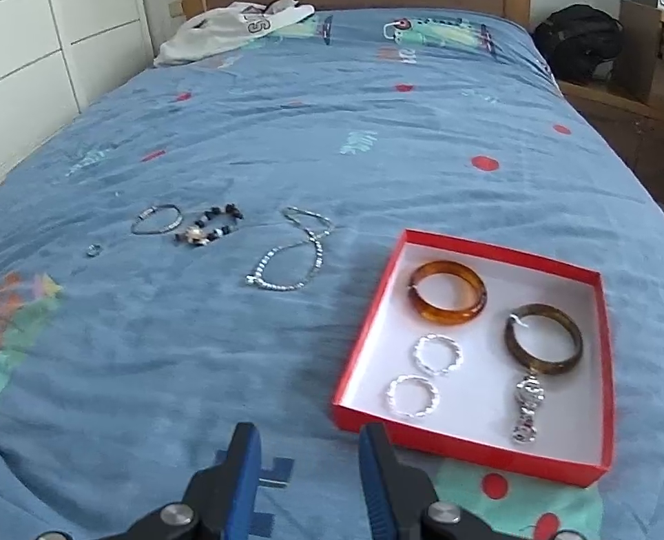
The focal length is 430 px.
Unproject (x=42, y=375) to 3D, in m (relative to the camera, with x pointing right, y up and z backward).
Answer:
(-0.292, -0.098, -0.343)

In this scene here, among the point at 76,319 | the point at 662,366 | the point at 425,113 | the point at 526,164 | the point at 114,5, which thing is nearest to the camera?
the point at 662,366

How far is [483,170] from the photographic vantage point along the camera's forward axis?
577 millimetres

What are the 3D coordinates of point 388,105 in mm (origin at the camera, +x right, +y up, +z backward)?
(113, 331, -794)

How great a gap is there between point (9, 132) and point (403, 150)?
133.5 cm

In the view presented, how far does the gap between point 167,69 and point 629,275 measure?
141.8cm

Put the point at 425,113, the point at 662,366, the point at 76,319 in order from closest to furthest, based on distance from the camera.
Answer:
the point at 662,366, the point at 76,319, the point at 425,113

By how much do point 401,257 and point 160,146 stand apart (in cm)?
53.3

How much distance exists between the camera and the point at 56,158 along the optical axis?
78.7cm

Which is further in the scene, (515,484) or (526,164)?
(526,164)

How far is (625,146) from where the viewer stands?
138.0cm

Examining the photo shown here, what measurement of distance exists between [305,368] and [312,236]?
0.171 meters

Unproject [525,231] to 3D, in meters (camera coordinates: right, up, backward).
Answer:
(0.225, 0.049, -0.454)

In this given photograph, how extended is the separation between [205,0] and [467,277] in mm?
1942

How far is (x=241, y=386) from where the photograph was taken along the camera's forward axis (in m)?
0.323

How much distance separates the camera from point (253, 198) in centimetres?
53.1

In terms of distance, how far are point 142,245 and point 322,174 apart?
0.833 ft

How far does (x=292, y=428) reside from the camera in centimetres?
29.4

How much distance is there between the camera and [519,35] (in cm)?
126.7

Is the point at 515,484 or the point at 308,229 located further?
the point at 308,229

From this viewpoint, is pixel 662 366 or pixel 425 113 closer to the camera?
pixel 662 366

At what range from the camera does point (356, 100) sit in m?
0.816

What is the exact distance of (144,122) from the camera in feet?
2.770
